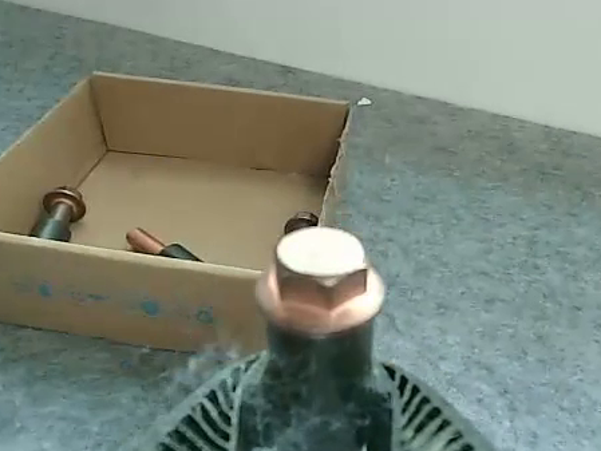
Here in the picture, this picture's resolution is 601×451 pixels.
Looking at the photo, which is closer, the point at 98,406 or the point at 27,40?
the point at 98,406

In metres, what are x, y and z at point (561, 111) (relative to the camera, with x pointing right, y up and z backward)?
(0.191, 0.084, -0.432)

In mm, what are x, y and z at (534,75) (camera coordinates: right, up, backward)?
(168, 108, -427)

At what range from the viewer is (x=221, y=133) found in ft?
1.184

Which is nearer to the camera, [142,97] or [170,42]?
[142,97]

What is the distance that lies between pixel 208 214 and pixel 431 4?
22.7 centimetres

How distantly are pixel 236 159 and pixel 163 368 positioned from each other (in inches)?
5.82

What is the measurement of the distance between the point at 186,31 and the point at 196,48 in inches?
0.66

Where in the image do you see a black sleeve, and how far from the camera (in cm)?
(316, 348), 10.0 cm

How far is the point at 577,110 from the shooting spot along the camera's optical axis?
0.427m

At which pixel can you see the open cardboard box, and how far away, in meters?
(28, 169), 0.321 meters

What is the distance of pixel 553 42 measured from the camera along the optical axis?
1.343 feet

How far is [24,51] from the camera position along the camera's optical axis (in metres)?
0.521

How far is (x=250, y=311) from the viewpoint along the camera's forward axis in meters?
0.236

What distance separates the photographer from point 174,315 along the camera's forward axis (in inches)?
9.71

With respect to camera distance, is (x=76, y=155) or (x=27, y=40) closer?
(x=76, y=155)

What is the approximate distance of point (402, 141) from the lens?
418 millimetres

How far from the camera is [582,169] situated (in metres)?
0.392

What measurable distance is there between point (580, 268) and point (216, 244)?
0.643 ft
